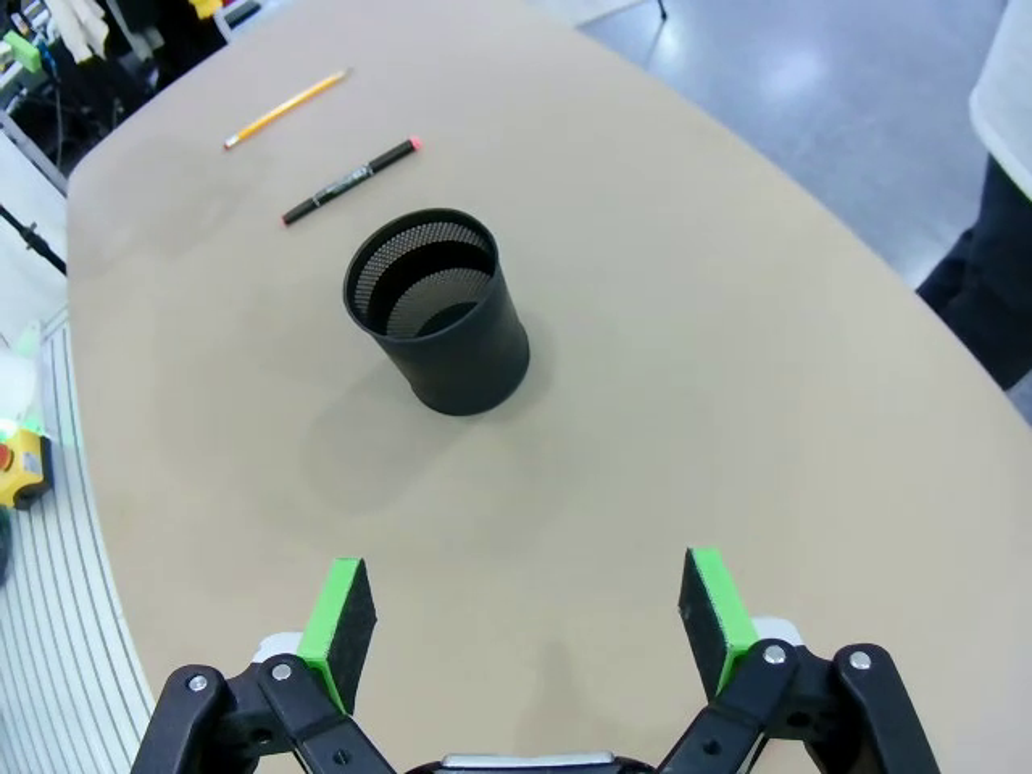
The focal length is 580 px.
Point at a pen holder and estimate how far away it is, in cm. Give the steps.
Position in the image: (424, 286)
Edges: (382, 229), (515, 389)
Size in pixels = √((515 − 382)² + (389 − 229)²) = 208 px
Physical size ≈ 12.3 cm
Depth = focal length × physical size / size in pixels = 580 × 12.3 / 208 = 34.3 cm
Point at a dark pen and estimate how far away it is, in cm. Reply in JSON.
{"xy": [410, 145], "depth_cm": 46.0}
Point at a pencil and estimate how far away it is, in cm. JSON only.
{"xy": [324, 84], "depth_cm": 53.7}
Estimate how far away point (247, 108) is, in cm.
55.9
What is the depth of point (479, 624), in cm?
31.1
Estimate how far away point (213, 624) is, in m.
0.337
